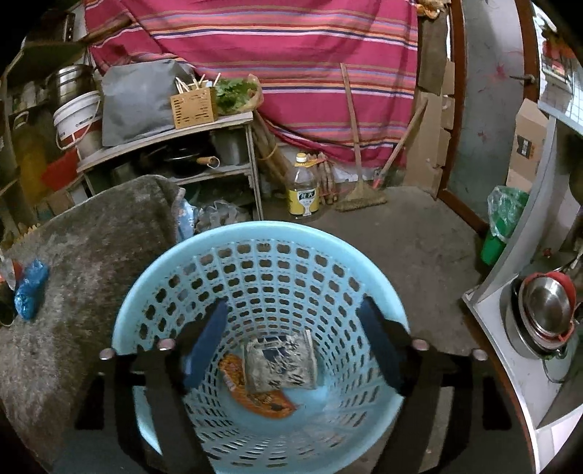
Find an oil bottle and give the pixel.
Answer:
[304, 190]

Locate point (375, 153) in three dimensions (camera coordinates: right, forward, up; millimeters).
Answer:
(503, 1234, 523)

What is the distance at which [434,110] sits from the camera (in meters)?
1.03

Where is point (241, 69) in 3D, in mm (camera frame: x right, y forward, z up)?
(-240, 819, 802)

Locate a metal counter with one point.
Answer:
(493, 315)

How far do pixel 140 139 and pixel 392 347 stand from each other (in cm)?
98.5

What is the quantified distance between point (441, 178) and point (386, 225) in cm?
59.6

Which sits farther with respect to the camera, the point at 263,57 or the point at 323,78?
the point at 323,78

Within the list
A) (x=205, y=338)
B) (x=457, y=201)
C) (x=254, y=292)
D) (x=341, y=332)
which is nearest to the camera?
(x=205, y=338)

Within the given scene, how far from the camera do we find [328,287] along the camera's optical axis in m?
0.25

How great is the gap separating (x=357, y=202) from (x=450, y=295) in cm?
68.8

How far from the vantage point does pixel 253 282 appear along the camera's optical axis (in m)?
0.29

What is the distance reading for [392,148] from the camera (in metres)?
1.23

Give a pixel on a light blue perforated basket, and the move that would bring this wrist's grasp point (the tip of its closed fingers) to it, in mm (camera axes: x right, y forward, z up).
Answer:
(255,255), offset (-46, 139, 17)

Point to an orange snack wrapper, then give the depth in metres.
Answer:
(262,397), 0.265 metres

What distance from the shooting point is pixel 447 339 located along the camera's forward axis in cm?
59.5

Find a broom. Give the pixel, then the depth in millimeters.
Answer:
[361, 182], 1210 millimeters

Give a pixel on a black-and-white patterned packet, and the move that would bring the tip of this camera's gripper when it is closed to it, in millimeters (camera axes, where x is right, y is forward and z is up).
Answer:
[281,361], offset (-18, 172, -146)

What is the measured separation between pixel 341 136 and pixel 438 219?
29.09 inches

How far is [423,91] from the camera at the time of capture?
100.6 cm

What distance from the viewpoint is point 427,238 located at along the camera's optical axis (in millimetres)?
997

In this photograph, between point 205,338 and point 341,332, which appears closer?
point 205,338

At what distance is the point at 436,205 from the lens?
122.6cm
